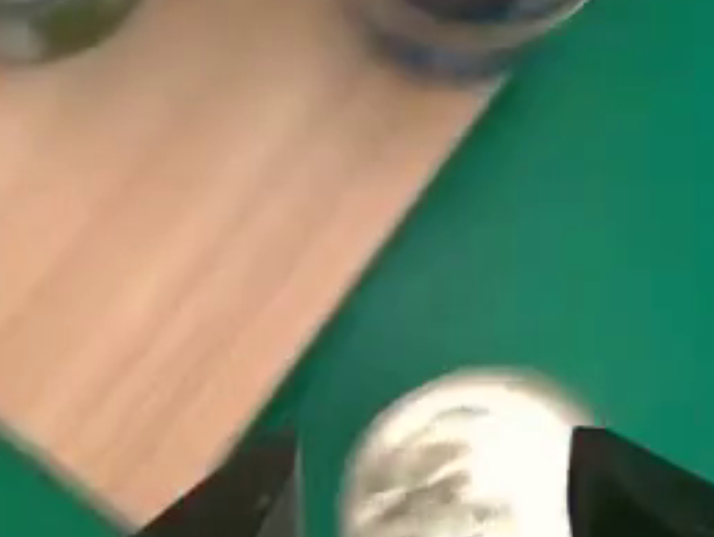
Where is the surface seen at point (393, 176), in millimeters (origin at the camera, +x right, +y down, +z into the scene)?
(11, -29, 295)

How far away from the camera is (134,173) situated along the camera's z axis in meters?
0.293

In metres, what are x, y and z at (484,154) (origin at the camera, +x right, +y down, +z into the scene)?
(0.048, -0.043, 0.350)

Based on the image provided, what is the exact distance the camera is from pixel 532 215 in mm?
347

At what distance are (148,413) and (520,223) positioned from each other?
0.509 ft

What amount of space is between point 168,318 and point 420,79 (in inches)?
4.40

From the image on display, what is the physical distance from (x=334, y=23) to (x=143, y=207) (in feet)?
0.289

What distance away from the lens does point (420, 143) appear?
0.298m

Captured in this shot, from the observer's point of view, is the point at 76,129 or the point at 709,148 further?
the point at 709,148

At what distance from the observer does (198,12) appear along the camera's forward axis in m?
0.305

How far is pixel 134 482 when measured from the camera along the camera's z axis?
276mm

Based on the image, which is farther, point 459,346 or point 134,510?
point 459,346

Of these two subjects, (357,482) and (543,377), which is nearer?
(357,482)

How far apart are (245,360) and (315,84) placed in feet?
0.305

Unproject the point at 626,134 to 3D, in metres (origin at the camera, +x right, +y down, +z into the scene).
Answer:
(0.103, -0.051, 0.355)

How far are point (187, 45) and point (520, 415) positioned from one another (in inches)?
6.38

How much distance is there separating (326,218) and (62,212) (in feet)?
0.276

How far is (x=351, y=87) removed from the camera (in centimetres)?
30.2

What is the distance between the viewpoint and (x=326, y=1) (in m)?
0.310

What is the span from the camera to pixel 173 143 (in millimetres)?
295

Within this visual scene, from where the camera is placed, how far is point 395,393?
332mm
